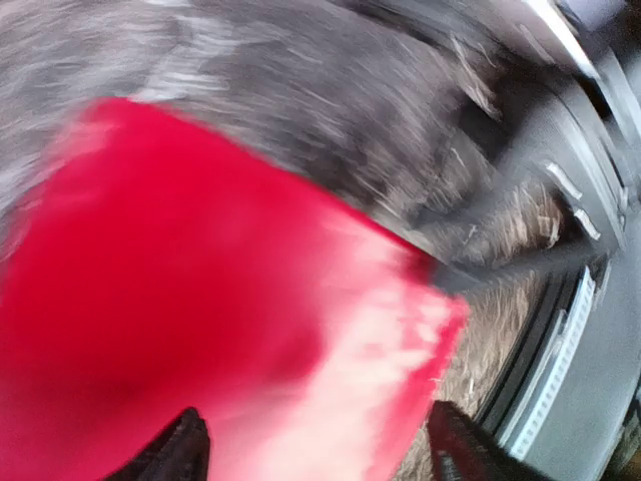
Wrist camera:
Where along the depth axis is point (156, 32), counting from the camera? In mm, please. About 164 millimeters
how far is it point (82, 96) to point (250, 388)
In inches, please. About 6.8 inches
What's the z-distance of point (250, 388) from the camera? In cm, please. About 10.8 centimeters
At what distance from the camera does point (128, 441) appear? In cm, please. About 9.6 centimeters
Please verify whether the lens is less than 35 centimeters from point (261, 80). Yes
